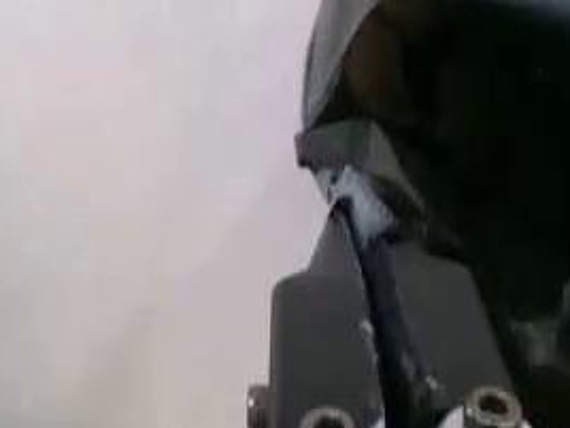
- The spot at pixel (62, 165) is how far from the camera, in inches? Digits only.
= 26.6
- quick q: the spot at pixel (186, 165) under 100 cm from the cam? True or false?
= True
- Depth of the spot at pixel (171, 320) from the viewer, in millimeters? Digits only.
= 649
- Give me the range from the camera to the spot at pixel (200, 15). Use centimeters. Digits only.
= 57.2
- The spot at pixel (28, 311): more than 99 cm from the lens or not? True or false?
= False
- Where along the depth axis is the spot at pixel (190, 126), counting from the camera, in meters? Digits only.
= 0.597
